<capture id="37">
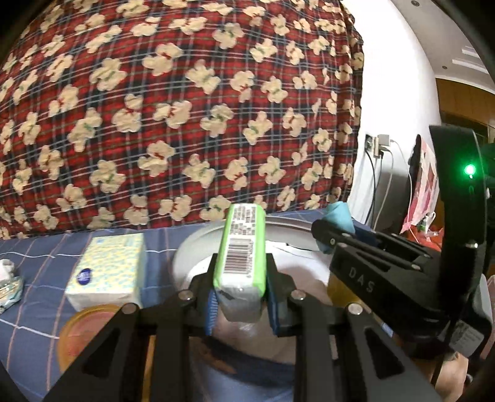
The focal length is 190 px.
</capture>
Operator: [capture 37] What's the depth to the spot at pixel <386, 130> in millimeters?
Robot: 644 millimetres
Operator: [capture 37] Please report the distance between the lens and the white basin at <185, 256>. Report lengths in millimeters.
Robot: 227 millimetres
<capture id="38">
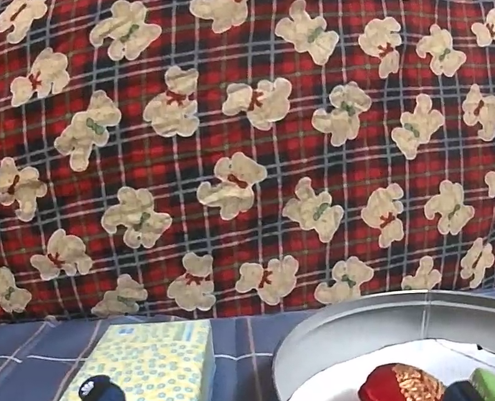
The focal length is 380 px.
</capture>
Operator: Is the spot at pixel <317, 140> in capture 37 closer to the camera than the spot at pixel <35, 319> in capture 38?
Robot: no
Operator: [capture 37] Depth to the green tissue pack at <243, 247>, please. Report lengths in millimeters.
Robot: 99 millimetres
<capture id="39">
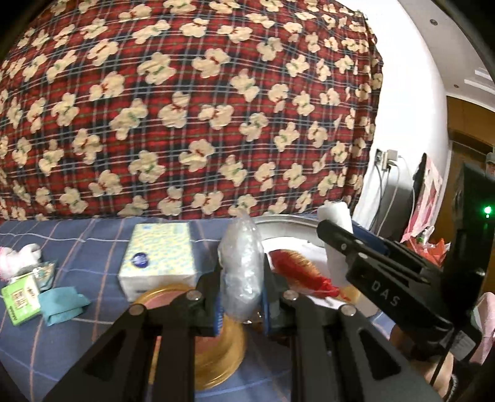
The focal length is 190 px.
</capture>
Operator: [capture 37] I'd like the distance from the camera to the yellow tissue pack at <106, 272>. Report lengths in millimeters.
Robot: 166 millimetres
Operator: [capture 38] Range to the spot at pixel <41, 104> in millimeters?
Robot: 363 millimetres
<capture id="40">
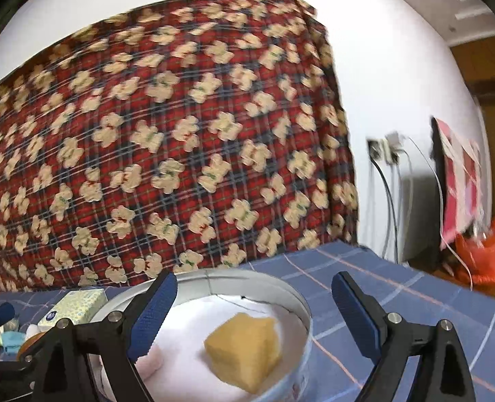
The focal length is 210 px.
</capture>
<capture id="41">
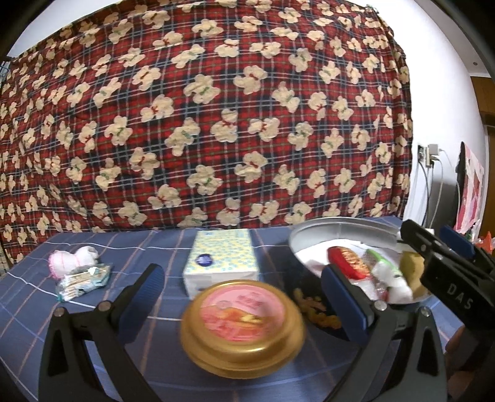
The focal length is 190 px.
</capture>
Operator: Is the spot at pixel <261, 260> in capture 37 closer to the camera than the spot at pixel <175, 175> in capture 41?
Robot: yes
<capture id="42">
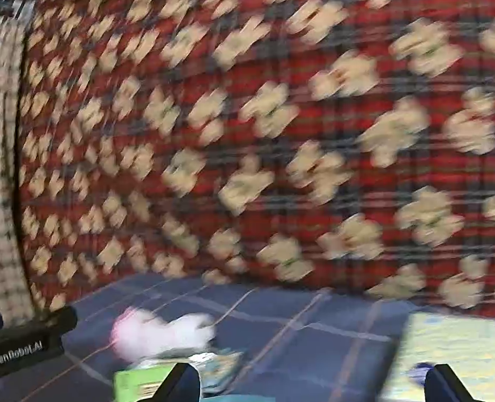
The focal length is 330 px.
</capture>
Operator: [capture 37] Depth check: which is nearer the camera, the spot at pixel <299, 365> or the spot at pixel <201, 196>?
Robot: the spot at pixel <299, 365>
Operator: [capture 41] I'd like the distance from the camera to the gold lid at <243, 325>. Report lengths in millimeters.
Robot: 137 millimetres
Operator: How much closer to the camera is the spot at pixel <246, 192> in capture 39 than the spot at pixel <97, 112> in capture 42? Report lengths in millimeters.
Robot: 93 millimetres
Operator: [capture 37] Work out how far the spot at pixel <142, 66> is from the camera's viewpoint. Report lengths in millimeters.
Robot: 236 millimetres
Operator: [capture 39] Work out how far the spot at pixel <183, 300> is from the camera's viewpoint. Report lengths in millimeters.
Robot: 72 millimetres
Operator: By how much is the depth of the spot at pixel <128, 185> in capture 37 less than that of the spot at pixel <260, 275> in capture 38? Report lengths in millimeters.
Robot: 108 millimetres
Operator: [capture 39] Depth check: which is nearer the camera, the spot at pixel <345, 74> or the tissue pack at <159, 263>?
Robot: the tissue pack at <159, 263>
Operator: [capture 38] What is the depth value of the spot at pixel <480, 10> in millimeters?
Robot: 414 millimetres
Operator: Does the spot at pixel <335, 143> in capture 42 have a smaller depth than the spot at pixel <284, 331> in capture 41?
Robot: no
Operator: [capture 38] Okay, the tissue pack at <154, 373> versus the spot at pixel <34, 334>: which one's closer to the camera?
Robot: the tissue pack at <154, 373>
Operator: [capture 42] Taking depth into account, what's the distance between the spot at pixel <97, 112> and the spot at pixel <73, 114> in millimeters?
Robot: 93 millimetres
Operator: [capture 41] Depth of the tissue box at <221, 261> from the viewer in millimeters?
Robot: 233 millimetres
